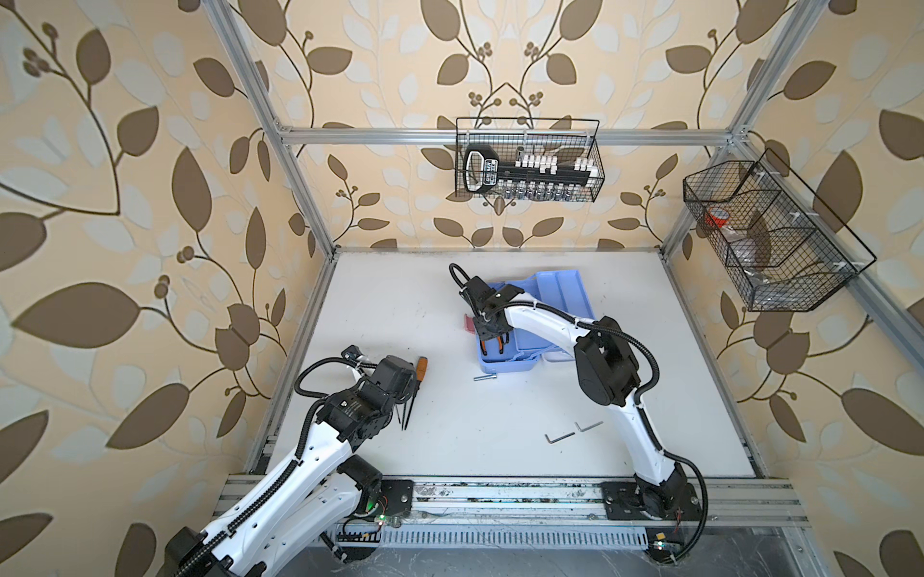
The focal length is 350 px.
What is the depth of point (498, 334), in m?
0.893
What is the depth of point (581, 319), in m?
0.616
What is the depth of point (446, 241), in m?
1.237
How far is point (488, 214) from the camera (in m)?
1.151
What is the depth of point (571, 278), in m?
1.002
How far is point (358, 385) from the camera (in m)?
0.608
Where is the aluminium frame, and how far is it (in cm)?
(329, 240), 123.0 cm
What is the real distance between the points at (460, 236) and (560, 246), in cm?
35.7
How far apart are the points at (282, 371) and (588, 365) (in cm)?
85.3
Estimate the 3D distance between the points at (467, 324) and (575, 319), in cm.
40.9
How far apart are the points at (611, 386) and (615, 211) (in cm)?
72.2
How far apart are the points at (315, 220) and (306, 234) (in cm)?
5.4
